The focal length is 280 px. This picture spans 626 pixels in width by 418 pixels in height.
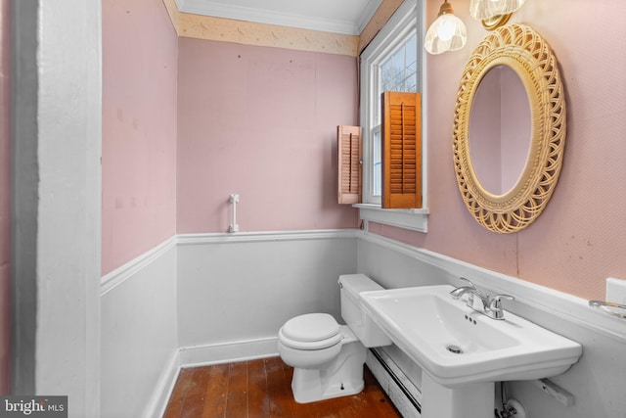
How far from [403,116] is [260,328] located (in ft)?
5.94

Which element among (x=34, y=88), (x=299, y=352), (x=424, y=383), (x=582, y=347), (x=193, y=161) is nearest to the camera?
(x=34, y=88)

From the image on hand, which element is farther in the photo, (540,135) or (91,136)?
(540,135)

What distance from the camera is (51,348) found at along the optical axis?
413 millimetres

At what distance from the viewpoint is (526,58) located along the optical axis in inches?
37.0

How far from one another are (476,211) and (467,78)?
57cm

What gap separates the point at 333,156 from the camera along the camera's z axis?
234cm

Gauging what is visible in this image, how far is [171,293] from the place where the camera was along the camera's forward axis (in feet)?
6.37

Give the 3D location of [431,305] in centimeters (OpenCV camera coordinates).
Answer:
(51, 41, 121)

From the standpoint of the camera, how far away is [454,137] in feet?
4.22

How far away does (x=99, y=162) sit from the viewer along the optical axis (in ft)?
1.74

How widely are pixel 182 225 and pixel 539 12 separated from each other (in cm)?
217

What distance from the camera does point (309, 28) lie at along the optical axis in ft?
7.36

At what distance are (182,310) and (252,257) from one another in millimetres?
622

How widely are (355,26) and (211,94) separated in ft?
4.23

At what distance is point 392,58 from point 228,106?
1.25 metres

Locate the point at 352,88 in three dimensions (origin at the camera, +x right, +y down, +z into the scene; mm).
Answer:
(331, -1006, 2371)

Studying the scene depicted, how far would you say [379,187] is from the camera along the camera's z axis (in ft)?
7.04

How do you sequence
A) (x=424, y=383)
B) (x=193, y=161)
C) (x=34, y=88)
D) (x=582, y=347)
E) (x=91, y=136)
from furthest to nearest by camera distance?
1. (x=193, y=161)
2. (x=424, y=383)
3. (x=582, y=347)
4. (x=91, y=136)
5. (x=34, y=88)

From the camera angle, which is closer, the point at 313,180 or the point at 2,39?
the point at 2,39

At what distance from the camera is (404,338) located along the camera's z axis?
85 cm

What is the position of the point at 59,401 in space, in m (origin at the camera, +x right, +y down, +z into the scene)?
(-0.38, 0.29, 0.43)
